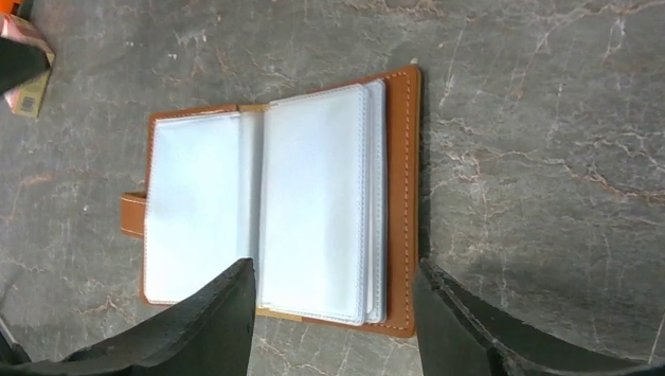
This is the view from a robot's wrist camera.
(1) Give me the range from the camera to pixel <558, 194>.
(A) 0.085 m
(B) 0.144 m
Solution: B
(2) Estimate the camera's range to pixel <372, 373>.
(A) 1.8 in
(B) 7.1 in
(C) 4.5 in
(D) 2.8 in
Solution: B
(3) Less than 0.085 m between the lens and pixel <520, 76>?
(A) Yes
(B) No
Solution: B
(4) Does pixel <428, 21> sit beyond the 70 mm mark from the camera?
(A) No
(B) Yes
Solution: B
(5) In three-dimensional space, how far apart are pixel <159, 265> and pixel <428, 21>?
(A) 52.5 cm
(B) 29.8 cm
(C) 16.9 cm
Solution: C
